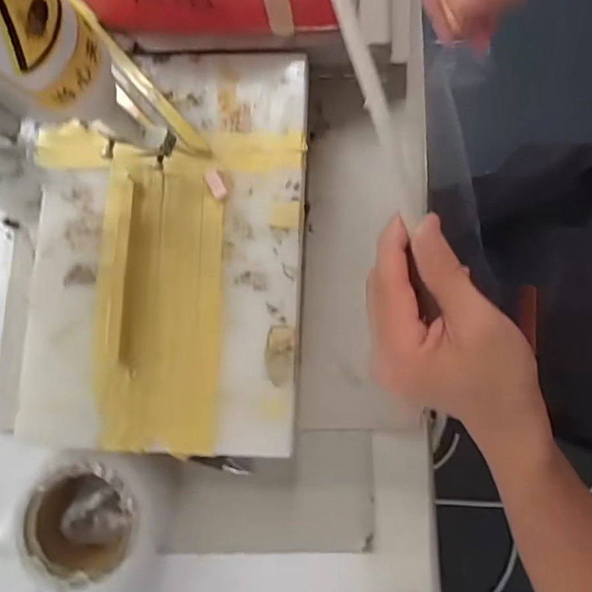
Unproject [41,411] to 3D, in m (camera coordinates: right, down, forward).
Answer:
(-0.178, 0.079, 0.400)

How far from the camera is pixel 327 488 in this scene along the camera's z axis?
42.7 cm

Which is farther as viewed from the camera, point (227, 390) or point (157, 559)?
point (157, 559)

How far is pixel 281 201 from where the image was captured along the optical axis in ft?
1.26

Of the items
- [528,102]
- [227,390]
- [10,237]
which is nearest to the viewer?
[227,390]

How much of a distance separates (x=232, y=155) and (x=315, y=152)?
0.08 meters

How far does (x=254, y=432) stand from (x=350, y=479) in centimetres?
10.0

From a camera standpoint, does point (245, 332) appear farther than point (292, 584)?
No

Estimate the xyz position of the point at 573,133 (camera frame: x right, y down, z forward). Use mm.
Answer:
(485, -284, 840)

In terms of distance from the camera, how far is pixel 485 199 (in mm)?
529

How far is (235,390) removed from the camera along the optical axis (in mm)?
382

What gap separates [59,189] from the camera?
41.0 cm

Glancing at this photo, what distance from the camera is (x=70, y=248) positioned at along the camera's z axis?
407 millimetres

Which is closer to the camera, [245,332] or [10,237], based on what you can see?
[245,332]

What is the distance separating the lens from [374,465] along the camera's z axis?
16.70 inches

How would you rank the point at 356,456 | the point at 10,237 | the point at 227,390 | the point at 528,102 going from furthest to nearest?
the point at 528,102 → the point at 10,237 → the point at 356,456 → the point at 227,390

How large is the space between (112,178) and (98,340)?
0.12 metres

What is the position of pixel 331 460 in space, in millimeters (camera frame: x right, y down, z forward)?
(29, 128, 427)

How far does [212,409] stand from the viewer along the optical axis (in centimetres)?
38.1

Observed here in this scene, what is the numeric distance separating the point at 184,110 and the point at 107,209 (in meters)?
0.10

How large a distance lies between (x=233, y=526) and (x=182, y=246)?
22.3 centimetres

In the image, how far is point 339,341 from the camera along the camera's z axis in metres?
0.44

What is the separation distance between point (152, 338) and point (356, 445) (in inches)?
7.01
